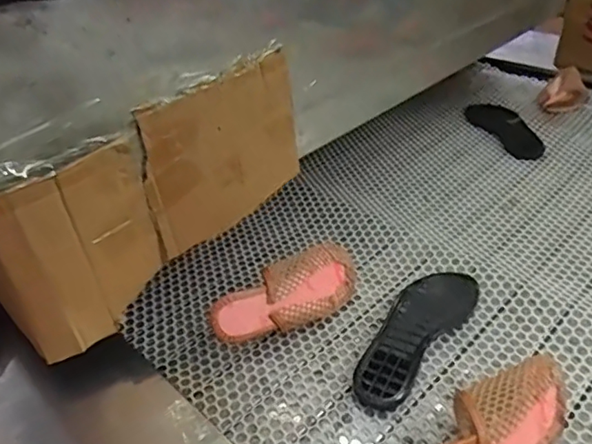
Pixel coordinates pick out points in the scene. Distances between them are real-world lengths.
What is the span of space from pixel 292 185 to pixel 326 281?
285mm

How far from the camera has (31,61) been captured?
0.467m

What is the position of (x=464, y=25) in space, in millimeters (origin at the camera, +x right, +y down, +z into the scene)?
(322, -377, 1009)

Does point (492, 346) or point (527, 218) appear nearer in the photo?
point (492, 346)

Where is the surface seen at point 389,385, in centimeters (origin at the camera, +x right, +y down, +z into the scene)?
(10.8, 19.0, 61.2)

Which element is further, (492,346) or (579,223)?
(579,223)

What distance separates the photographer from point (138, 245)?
605 millimetres

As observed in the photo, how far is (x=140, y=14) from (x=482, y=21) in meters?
0.767

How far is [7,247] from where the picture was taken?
51.4 centimetres

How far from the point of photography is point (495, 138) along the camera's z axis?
1.115 metres

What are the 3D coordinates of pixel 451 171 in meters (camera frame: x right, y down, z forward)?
(0.302, -0.098, 1.024)

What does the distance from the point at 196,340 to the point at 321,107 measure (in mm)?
373

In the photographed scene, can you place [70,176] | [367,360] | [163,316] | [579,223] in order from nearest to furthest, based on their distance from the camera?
[70,176] → [367,360] → [163,316] → [579,223]

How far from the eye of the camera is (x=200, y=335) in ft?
2.329

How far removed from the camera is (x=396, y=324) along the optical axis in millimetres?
684

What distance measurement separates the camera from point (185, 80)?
57.6cm

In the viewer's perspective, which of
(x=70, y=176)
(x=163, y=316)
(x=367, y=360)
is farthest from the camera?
(x=163, y=316)

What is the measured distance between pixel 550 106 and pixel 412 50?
1.301 ft

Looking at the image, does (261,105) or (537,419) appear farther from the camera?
(261,105)

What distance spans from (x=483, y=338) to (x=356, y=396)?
0.618 ft

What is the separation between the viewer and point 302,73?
0.708 metres

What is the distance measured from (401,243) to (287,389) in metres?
0.312

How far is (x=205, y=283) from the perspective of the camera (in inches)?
31.14
